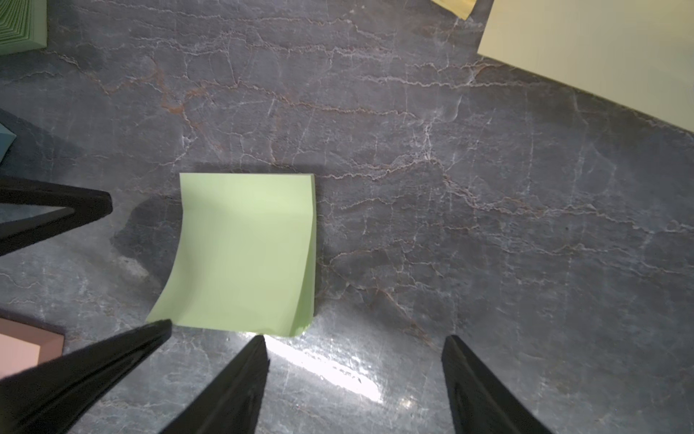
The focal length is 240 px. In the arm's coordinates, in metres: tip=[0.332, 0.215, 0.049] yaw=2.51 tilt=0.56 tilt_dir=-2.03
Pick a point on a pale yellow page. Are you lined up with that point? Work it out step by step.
Pale yellow page: pixel (615, 49)
Going straight down, the gripper lands at: (362, 315)
Error right in the picture: about 0.131 m
Error up in the picture: about 0.131 m
Picture right, in the arm's axes = (cos(yaw), sin(yaw)) = (cos(2.51), sin(2.51)) = (-0.807, 0.590)
Picture up, in the arm's axes = (-sin(yaw), cos(yaw)) = (-0.590, -0.807)
Move = error right * picture right + error up * picture up = 0.131 * (-0.807, 0.590) + 0.131 * (-0.590, -0.807) = (-0.183, -0.028) m
New position = tip + move = (0.332, 0.215) + (-0.183, -0.028) = (0.149, 0.187) m
Distance to move = sqrt((-0.183)^2 + (-0.028)^2) = 0.185 m
Lined up (within 0.02 m)? 0.185 >= 0.02, so no
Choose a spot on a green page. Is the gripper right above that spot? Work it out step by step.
Green page: pixel (242, 279)
Going straight down, the gripper lands at: (362, 315)
Error right in the picture: about -0.068 m
Error up in the picture: about 0.017 m
Picture right, in the arm's axes = (cos(yaw), sin(yaw)) = (cos(2.51), sin(2.51)) = (-0.807, 0.590)
Picture up, in the arm's axes = (-sin(yaw), cos(yaw)) = (-0.590, -0.807)
Move = error right * picture right + error up * picture up = -0.068 * (-0.807, 0.590) + 0.017 * (-0.590, -0.807) = (0.045, -0.054) m
New position = tip + move = (0.332, 0.215) + (0.045, -0.054) = (0.377, 0.161) m
Distance to move = sqrt(0.045^2 + (-0.054)^2) = 0.070 m
Lined up (within 0.02 m)? 0.070 >= 0.02, so no
